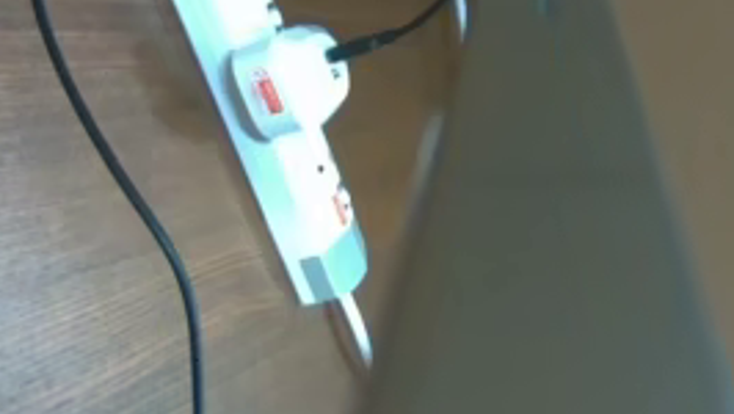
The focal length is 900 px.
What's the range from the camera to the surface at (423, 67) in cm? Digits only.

73.4

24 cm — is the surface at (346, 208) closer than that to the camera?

no

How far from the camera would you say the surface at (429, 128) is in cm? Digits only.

71.7

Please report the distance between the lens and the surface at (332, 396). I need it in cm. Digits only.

53.0

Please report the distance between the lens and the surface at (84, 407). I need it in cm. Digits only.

38.1

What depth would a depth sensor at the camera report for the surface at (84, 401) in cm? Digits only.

38.1

